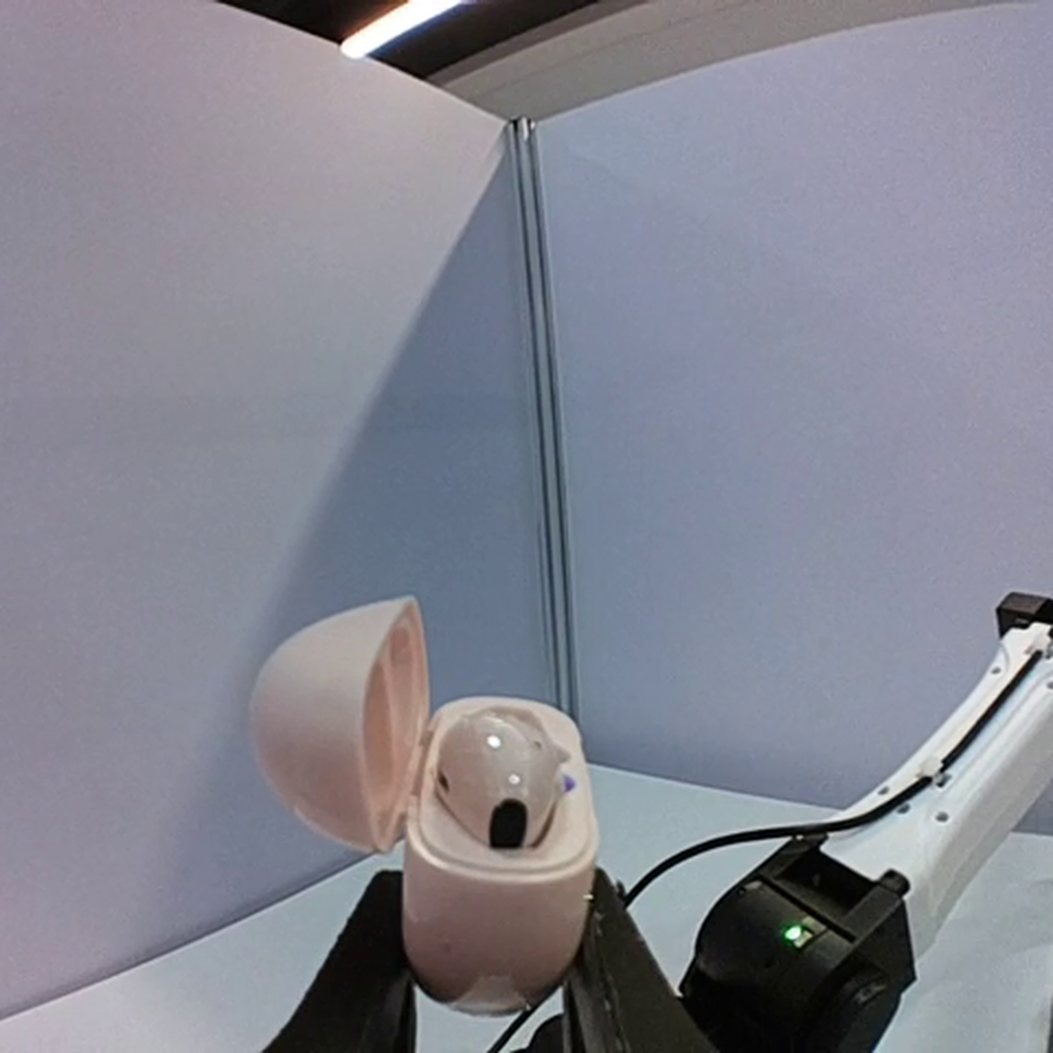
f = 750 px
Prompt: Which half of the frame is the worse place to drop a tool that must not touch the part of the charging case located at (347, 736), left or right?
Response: left

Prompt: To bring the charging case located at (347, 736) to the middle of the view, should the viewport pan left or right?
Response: left

